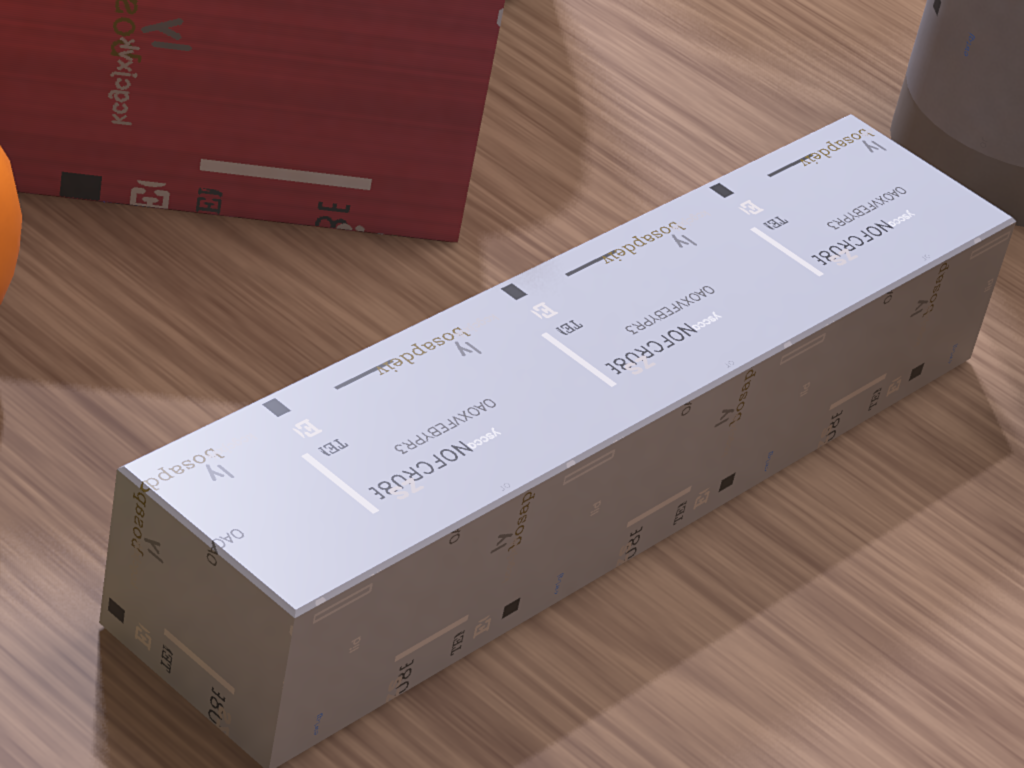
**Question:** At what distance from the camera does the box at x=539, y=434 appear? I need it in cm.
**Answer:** 52.3cm

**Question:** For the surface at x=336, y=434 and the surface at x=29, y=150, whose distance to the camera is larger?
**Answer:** the surface at x=29, y=150

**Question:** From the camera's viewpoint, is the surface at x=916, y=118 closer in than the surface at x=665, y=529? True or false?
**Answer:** false

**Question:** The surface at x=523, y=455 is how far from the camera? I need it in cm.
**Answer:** 51.8cm

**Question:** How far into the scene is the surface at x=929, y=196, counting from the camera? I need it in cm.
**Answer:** 60.1cm

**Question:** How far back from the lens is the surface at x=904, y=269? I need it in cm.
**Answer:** 58.0cm

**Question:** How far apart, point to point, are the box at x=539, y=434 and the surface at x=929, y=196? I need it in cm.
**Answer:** 12.0cm

